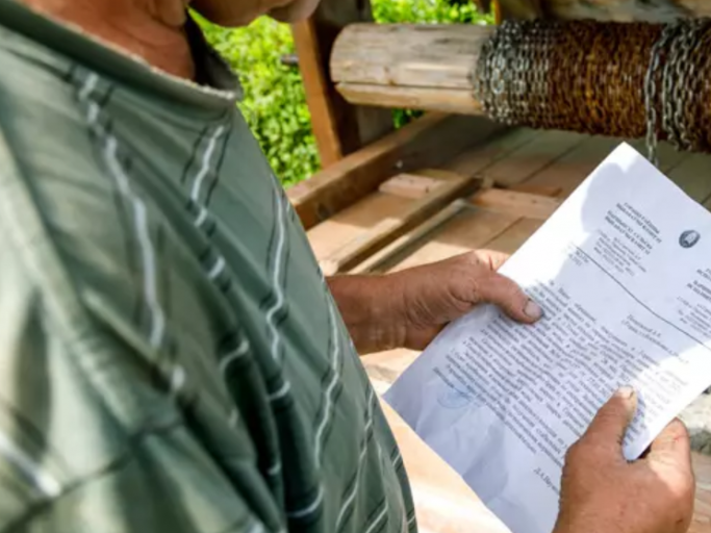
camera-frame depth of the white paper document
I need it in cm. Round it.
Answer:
118 centimeters
